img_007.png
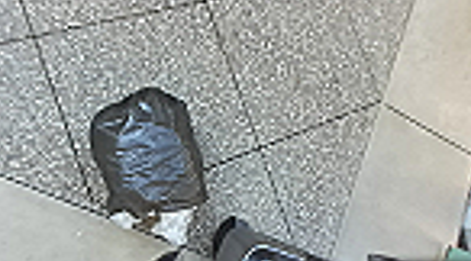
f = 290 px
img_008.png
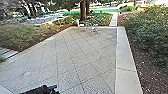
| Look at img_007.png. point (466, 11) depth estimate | 1422 mm |
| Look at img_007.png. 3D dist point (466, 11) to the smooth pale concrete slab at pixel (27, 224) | 1968 mm |
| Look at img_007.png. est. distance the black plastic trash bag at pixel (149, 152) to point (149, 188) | 84 mm |
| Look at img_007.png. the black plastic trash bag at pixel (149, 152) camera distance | 693 mm |
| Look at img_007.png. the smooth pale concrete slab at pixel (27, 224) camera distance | 800 mm |
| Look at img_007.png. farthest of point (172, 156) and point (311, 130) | Point (311, 130) |
